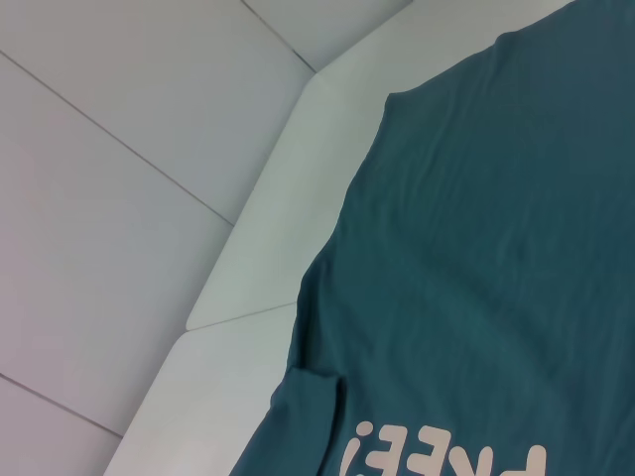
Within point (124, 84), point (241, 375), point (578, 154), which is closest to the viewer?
point (578, 154)

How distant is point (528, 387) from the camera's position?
1.237 feet

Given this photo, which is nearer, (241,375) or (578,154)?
(578,154)

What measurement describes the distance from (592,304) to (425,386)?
0.14 meters

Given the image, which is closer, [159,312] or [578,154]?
[578,154]

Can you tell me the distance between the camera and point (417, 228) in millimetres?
583

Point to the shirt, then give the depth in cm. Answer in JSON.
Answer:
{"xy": [496, 248], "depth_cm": 47.7}

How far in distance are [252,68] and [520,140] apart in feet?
2.34

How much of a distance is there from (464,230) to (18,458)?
0.67m

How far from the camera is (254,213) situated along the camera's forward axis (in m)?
1.00

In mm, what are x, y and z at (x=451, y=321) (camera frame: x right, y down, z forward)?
(100, 63, 466)

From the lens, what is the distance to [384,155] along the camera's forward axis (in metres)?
0.74

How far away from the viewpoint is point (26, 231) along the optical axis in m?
0.86

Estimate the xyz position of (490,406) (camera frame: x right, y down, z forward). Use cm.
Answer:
(10.8, 10.7, 39.1)

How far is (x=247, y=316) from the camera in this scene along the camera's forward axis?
30.36 inches

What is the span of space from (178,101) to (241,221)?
0.23 metres

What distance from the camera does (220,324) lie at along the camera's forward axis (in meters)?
0.82

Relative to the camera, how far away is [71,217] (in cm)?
90.1
